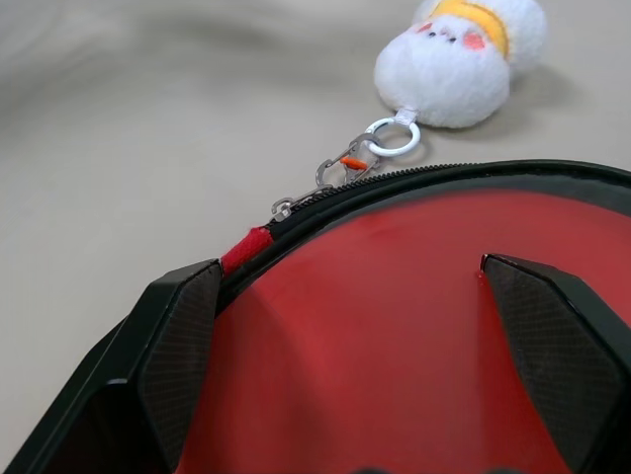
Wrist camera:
range to the spot at pixel (306, 262) ... 10.6 centimeters.
greater camera distance (the spot at pixel (392, 174), the spot at pixel (570, 345)) ... The spot at pixel (392, 174).
larger camera distance the spot at pixel (230, 308) or the spot at pixel (161, 332) ... The spot at pixel (230, 308).
